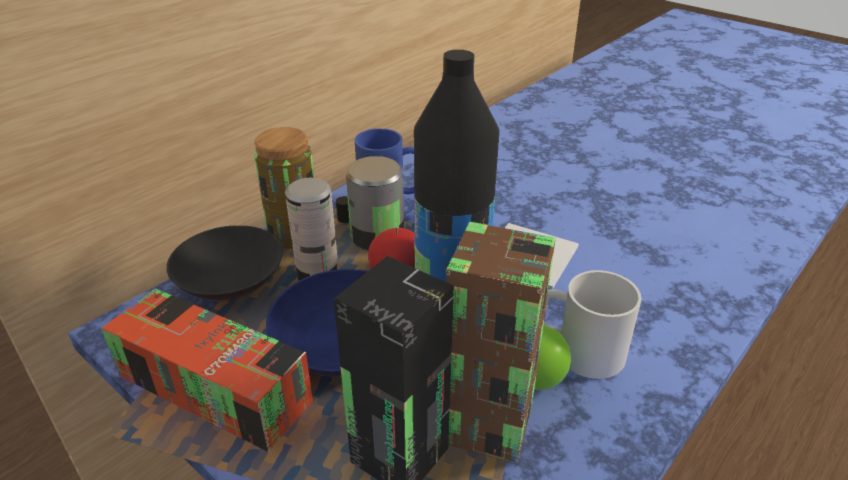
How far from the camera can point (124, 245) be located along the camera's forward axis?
1119 millimetres

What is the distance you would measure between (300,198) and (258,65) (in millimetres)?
515

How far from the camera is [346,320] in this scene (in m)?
0.519

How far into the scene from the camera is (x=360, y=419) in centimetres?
58.3

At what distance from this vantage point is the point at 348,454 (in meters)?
0.643

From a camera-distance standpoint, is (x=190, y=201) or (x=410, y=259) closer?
(x=410, y=259)

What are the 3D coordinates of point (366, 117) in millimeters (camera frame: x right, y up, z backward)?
(-124, 265, -1449)

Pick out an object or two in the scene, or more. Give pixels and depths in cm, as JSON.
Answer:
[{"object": "mug", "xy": [595, 331], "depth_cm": 68.4}, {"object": "bottle", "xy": [452, 164], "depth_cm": 66.2}]

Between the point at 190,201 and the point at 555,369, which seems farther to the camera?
the point at 190,201

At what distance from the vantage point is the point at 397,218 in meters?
0.885

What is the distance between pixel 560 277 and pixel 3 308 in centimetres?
82.0

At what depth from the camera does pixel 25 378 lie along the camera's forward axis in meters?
1.945

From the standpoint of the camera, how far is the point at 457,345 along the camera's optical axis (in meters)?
0.569

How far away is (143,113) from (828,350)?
6.599 ft

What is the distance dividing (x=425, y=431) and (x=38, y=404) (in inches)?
66.92

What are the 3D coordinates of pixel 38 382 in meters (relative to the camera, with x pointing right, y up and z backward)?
(-0.631, -0.233, -1.097)

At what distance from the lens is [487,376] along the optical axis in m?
0.579

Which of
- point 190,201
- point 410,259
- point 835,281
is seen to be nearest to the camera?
point 410,259
